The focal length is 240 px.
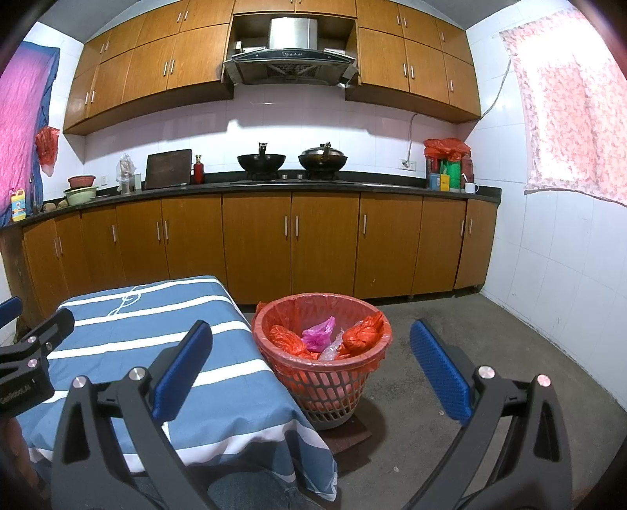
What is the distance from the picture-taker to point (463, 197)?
136.8 centimetres

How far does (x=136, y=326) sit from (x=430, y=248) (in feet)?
5.156

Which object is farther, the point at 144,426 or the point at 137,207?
the point at 137,207

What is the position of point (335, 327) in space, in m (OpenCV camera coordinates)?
(0.062, 0.190, 0.618)

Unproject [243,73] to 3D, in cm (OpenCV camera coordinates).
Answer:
(-48.8, -129.4, 130.1)

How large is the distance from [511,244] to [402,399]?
1.378m

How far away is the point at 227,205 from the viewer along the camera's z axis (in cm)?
122.9

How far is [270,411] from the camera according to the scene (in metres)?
0.269

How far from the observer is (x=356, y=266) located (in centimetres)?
142.6

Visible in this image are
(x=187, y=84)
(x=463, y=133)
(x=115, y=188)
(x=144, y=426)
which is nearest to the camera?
(x=144, y=426)

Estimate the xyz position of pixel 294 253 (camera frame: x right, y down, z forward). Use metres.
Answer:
(-0.099, -0.014, 1.354)

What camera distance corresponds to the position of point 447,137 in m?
1.794

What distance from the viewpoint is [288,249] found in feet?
4.407

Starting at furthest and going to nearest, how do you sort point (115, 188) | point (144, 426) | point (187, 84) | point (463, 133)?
point (463, 133), point (115, 188), point (187, 84), point (144, 426)

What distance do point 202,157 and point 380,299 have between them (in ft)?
5.609

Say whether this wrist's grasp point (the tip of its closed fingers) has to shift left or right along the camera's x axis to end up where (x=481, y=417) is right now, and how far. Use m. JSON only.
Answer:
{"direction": "right", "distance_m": 0.051}

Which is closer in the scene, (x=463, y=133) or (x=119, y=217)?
(x=119, y=217)

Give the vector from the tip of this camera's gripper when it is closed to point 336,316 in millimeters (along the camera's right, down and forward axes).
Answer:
(61, 121, 486)

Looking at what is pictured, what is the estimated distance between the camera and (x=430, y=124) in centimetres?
174.9

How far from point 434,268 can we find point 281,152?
4.570 feet

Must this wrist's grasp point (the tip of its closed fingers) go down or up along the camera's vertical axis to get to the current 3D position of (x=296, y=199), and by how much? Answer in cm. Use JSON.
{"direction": "up", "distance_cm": 34.0}

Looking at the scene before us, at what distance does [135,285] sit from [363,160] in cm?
192.9

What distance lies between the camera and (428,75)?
1278 mm

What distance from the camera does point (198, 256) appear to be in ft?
4.220

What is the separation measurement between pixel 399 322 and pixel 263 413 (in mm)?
1250

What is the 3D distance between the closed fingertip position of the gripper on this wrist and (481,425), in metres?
0.099
